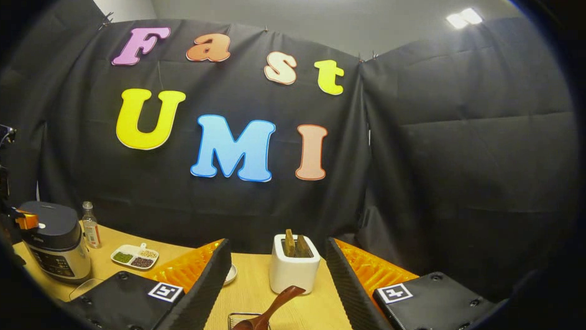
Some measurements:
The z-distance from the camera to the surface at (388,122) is 95.6 cm.
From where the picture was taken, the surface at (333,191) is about 108.0 cm away.
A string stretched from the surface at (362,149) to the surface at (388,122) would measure 23.2 cm.
